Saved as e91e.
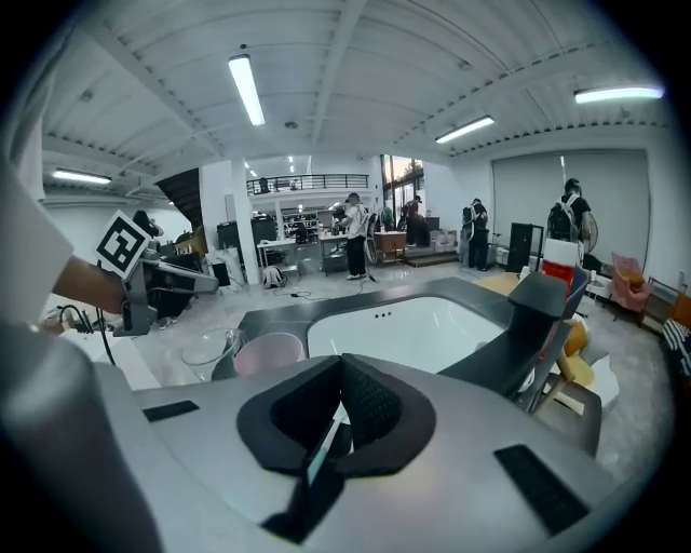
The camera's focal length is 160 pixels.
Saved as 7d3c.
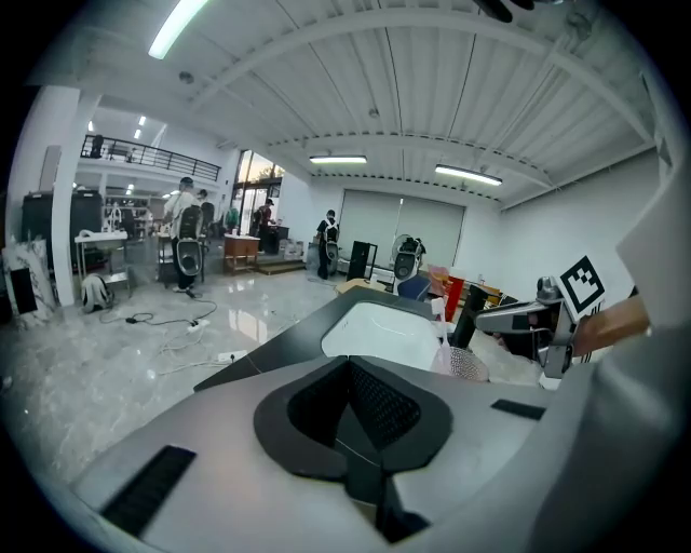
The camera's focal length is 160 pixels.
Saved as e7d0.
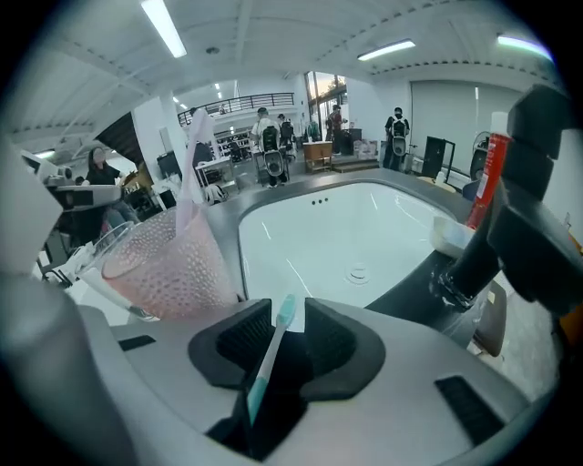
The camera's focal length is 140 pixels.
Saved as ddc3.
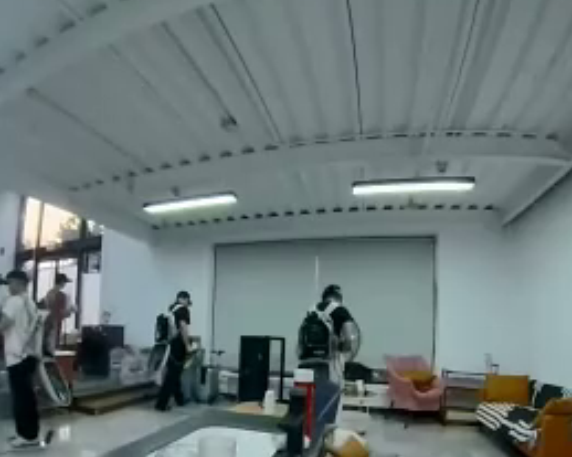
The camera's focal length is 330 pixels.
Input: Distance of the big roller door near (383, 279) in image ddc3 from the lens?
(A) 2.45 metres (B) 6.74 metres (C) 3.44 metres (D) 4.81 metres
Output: (D)
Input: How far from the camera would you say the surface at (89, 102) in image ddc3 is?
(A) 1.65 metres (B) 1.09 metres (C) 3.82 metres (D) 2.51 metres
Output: (D)
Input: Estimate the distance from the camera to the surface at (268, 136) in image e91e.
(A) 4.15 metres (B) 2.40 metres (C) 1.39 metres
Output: (B)
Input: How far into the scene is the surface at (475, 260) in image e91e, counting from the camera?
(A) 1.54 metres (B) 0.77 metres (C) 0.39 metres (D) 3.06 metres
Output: (D)
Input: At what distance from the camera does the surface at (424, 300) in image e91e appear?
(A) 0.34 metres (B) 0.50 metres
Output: (B)
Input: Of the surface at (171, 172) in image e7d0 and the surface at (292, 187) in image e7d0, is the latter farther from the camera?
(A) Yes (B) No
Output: (B)
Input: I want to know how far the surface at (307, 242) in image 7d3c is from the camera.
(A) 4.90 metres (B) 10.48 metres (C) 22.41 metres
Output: (A)
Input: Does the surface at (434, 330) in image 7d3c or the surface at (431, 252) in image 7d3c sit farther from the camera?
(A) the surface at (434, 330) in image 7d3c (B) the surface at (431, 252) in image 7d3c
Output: (B)
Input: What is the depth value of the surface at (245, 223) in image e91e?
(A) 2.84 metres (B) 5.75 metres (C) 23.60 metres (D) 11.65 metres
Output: (A)
